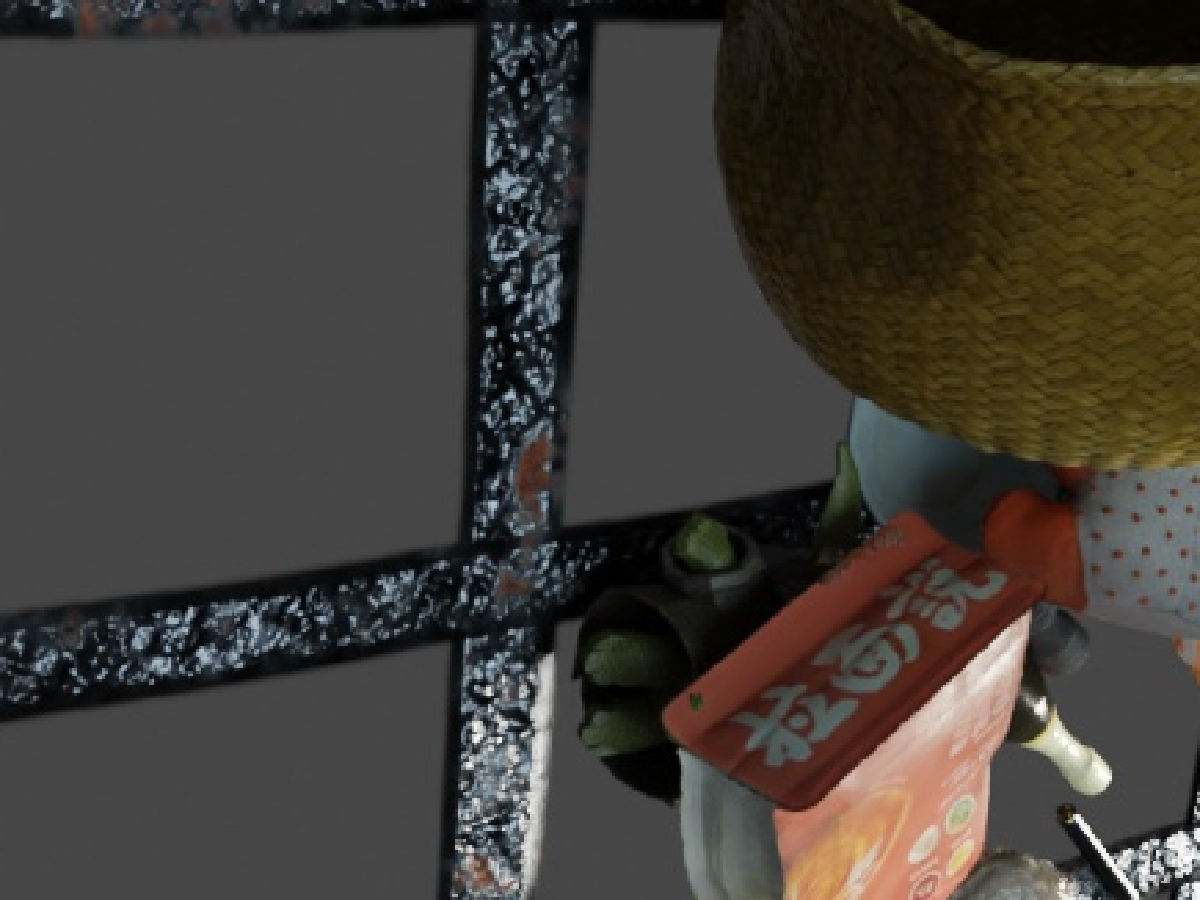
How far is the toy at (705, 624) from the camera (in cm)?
111.0
